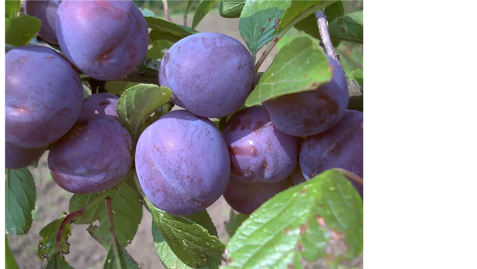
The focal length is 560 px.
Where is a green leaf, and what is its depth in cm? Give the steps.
Position in the image: (293, 71)
Edges: (245, 102), (323, 52)
Span in the image = √((323 − 245)² + (102 − 52)²) = 93 px
True span ≈ 3.8 cm
Depth = focal length × true span ÷ span in the image = 560 × 3.8 ÷ 93 = 22.9 cm
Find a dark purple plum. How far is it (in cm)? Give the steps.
Position in the image: (182, 163)
Edges: (174, 111), (190, 214)
Span in the image = √((190 − 174)² + (214 − 111)²) = 104 px
True span ≈ 5.0 cm
Depth = focal length × true span ÷ span in the image = 560 × 5.0 ÷ 104 = 26.9 cm
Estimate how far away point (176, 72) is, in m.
0.261
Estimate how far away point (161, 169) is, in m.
0.264
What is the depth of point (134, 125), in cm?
28.8
